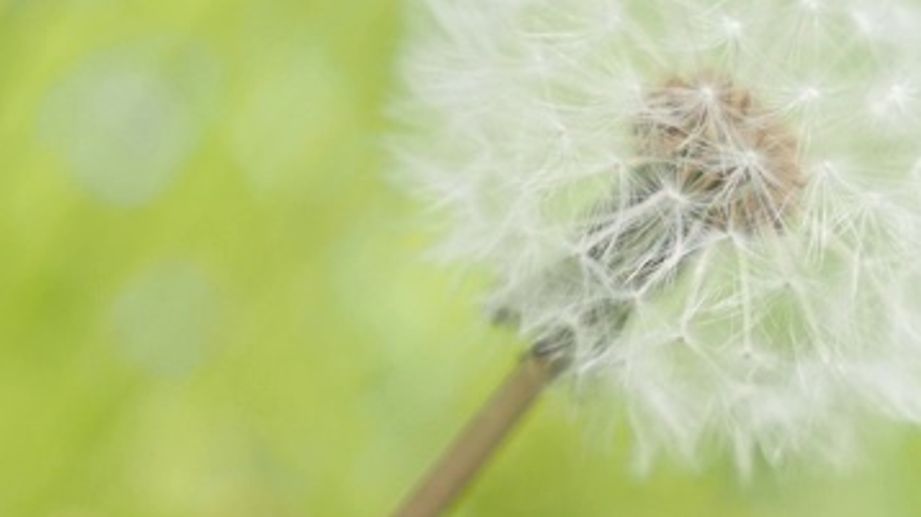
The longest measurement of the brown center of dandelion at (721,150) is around 1.2 cm.
